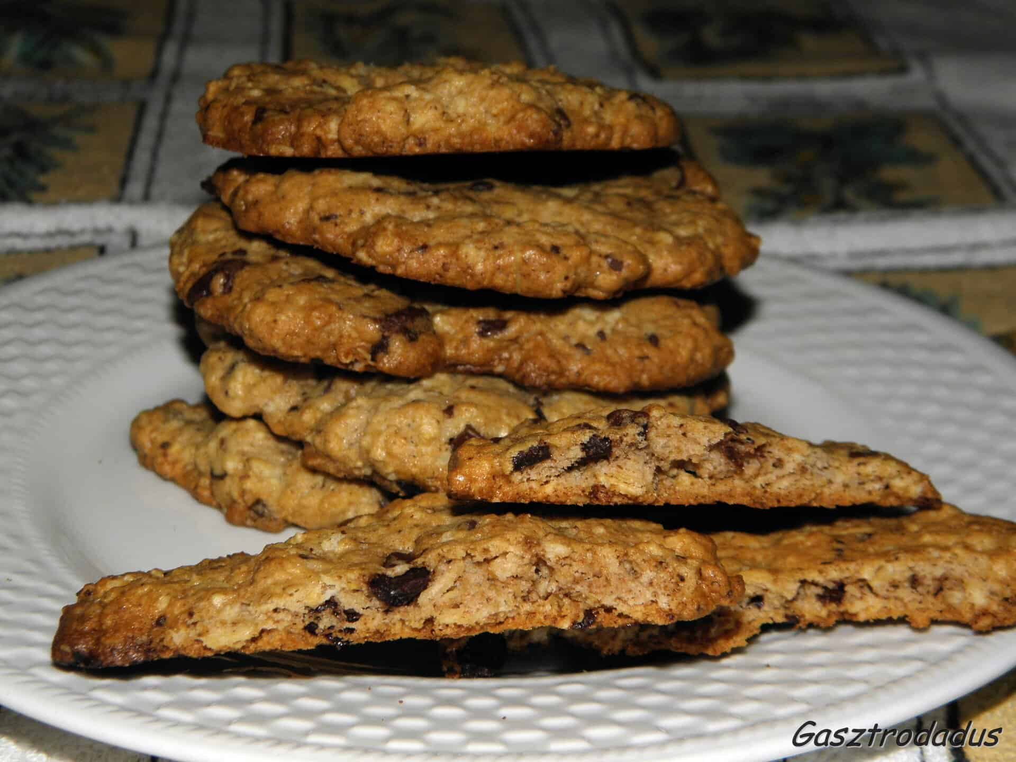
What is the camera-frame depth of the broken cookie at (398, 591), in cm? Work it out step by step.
Edges: (56, 631), (741, 578)
Physical size parallel to the image plane: about 10.3 cm
Apparent size = sqrt((741 - 56)^2 + (631 - 578)^2) = 687 px
Focal length: about 1990 px
Depth = focal length * physical size / apparent size = 1990 * 10.3 / 687 = 29.8 cm
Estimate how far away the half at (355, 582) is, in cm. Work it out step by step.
Edges: (56, 630), (741, 578)
Physical size parallel to the image plane: about 10.3 cm
Apparent size = sqrt((741 - 56)^2 + (630 - 578)^2) = 687 px
Depth = focal length * physical size / apparent size = 1990 * 10.3 / 687 = 29.8 cm
